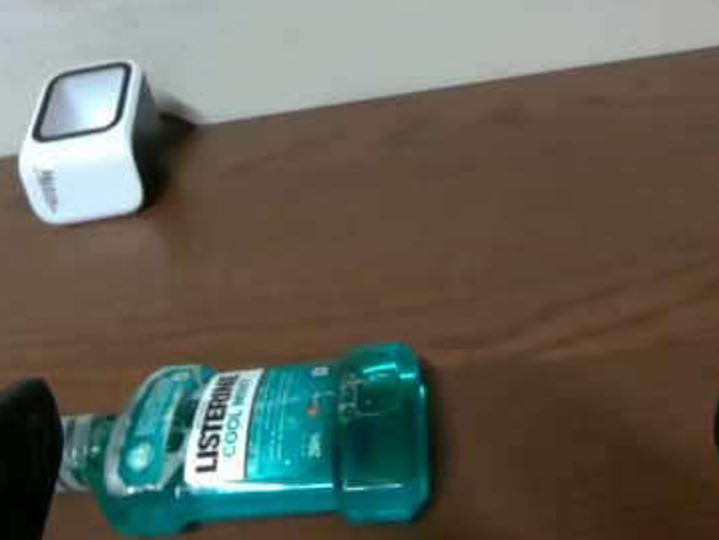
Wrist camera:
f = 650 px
### If objects in the photo were listed from top to bottom, which of the white cube-shaped scanner or the mouthwash bottle seen at x=296, y=438 would come later?
[A] the mouthwash bottle
[B] the white cube-shaped scanner
A

### Suppose I flip the picture like a mirror. Where does the mouthwash bottle seen at x=296, y=438 land relative to the white cube-shaped scanner: right or left?
[A] right
[B] left
B

### In a top-to-bottom list of what's in the photo, would the white cube-shaped scanner be placed ahead of the mouthwash bottle seen at x=296, y=438?
[A] no
[B] yes
B

### Cutting a taut straight cable from the camera to each object, which object, the mouthwash bottle seen at x=296, y=438 or the white cube-shaped scanner, gets the longer cable?
[A] the mouthwash bottle
[B] the white cube-shaped scanner
B

### A list sorted from nearest to farthest from the camera puts the white cube-shaped scanner before the mouthwash bottle seen at x=296, y=438. Is that order wrong or correct?
[A] wrong
[B] correct
A

### For someone being photographed and looking back at this camera, is the white cube-shaped scanner on their left or right?
[A] right
[B] left
A

